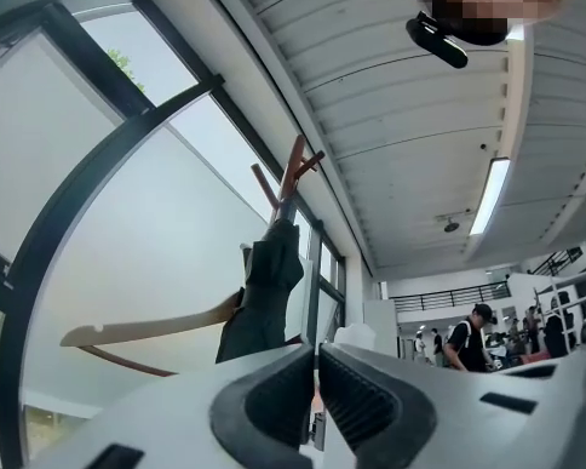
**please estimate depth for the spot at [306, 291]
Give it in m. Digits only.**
1.65

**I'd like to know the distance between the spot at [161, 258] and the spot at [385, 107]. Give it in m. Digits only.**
1.90

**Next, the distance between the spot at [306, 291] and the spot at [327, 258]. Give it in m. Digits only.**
0.97

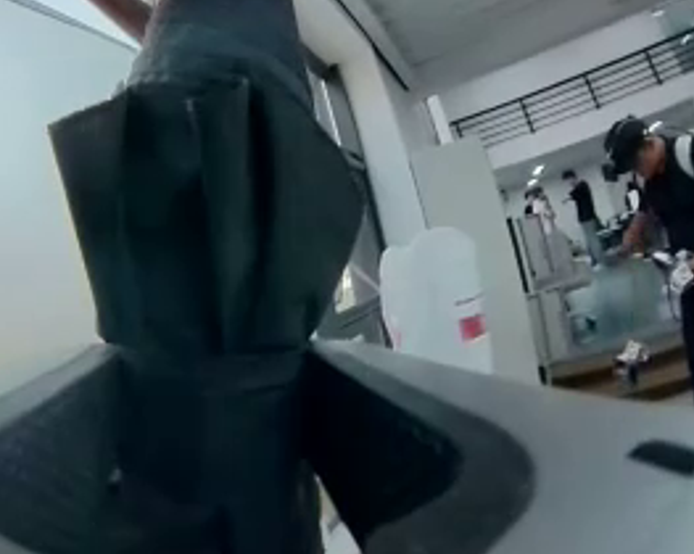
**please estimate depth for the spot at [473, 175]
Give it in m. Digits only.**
2.25

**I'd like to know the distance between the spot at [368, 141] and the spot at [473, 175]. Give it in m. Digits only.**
0.66

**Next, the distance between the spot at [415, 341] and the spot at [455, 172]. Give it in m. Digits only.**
1.45

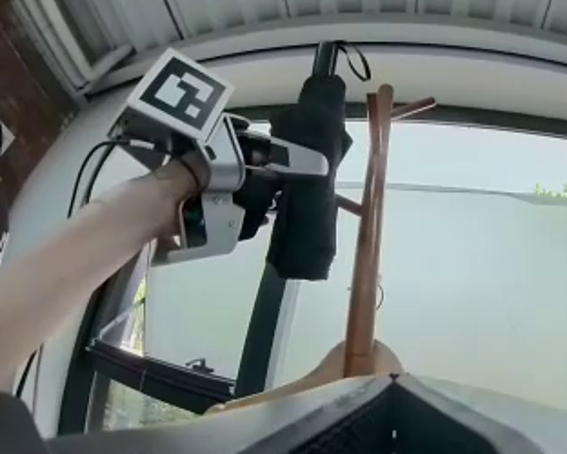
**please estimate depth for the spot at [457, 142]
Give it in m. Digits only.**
1.21

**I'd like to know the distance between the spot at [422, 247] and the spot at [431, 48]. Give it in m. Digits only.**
1.05

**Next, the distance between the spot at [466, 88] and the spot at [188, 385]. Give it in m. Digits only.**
1.84

